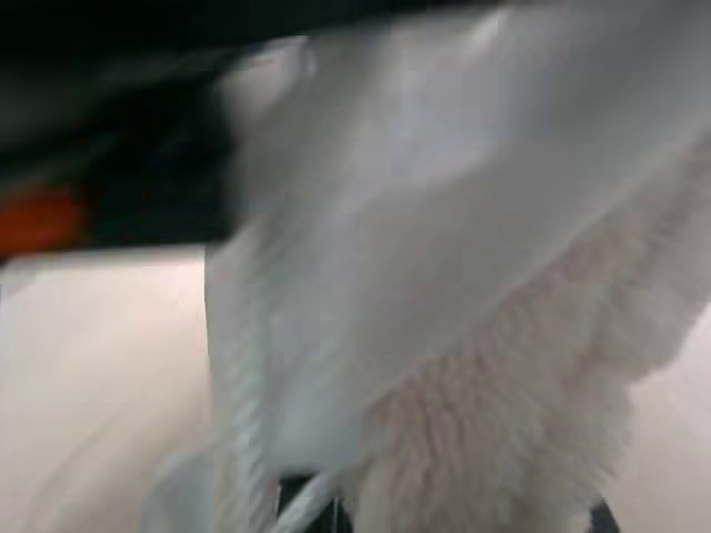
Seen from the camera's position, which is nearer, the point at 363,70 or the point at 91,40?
the point at 91,40

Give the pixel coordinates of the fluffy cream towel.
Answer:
[500, 422]

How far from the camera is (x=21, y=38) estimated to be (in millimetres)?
73

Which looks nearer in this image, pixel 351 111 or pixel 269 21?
pixel 269 21

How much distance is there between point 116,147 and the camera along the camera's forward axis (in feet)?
0.239

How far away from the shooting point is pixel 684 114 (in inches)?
4.48

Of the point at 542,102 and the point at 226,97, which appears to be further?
the point at 542,102

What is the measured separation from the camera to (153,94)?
0.074 metres

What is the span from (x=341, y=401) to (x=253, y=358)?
0.065ft

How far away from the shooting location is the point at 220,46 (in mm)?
78

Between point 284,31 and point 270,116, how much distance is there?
0.110ft

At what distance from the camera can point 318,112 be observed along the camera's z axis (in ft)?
0.447

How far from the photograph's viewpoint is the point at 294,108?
0.124m

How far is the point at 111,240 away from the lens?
0.075 metres

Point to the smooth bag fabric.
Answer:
(443, 167)

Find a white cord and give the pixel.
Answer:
[300,500]

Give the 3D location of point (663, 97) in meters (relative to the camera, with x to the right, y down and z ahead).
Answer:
(0.083, -0.044, 0.114)

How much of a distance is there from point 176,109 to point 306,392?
59mm

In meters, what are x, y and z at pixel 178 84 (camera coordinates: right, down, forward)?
(-0.030, -0.032, 0.077)
